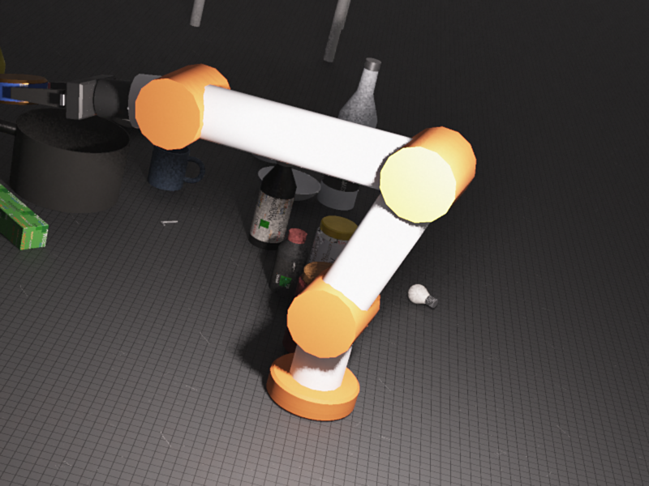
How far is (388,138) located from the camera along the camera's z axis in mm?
1570

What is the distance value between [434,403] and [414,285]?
328mm

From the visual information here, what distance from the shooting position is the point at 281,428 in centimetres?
165.2

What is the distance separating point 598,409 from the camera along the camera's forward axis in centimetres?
191.9

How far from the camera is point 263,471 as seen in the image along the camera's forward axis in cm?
155.5

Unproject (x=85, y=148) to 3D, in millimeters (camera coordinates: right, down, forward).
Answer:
(-443, -175, 2241)

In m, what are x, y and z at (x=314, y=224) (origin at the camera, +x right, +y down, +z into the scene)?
(-0.019, -0.035, 2.301)

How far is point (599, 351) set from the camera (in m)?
2.107

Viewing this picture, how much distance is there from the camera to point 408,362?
75.06 inches

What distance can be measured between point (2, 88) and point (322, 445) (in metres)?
0.672

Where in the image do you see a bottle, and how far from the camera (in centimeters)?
[289, 263], 198.2 centimeters

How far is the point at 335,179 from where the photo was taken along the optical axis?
2.372 meters

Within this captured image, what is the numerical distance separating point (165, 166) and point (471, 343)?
66.8 cm

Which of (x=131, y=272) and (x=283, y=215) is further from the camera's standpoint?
(x=283, y=215)

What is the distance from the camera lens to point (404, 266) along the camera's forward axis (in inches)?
87.84

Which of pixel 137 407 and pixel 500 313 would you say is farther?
pixel 500 313

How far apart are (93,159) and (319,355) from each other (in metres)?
0.632
